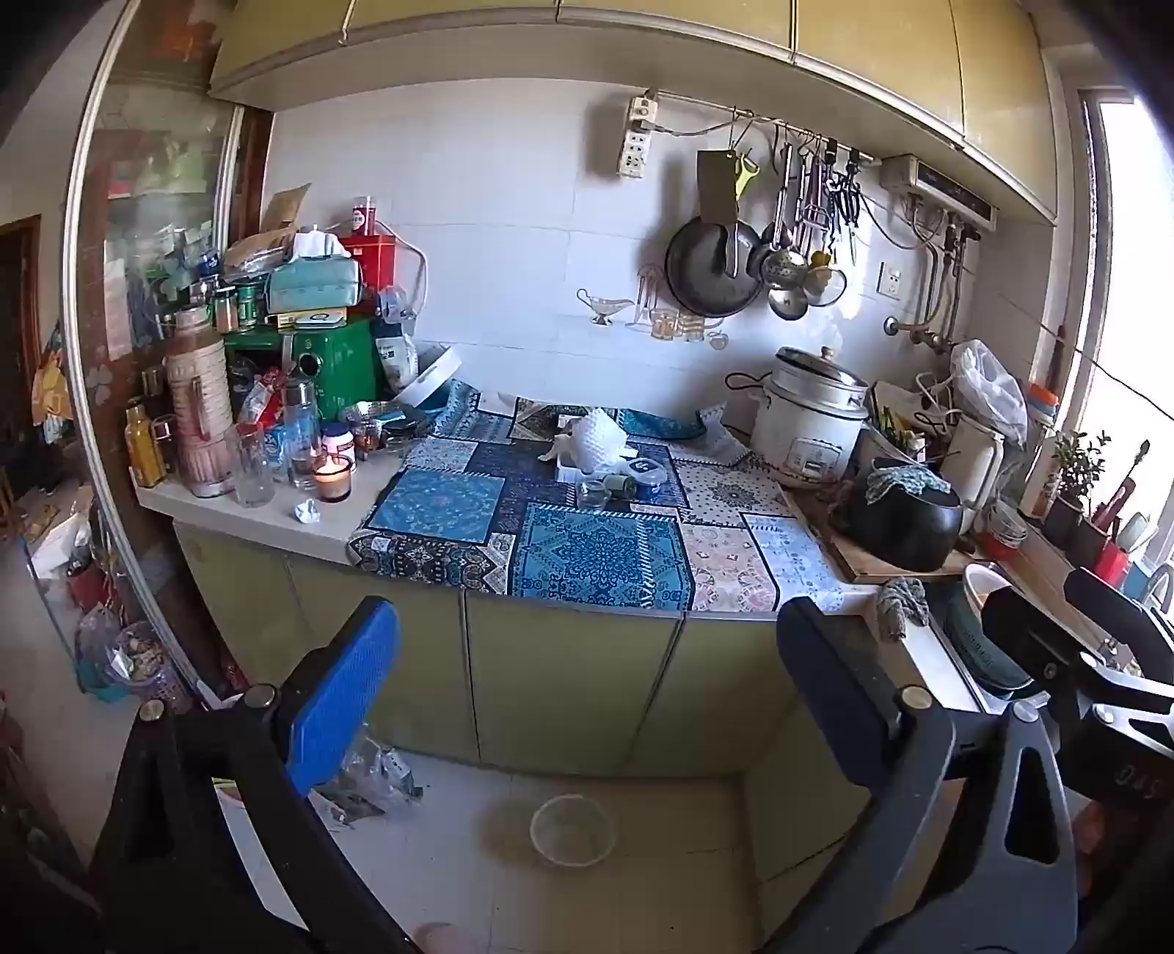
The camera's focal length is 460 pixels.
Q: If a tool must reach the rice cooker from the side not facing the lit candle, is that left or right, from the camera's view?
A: right
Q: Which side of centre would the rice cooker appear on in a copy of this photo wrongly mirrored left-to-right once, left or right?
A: left
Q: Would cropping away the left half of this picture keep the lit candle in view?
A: no
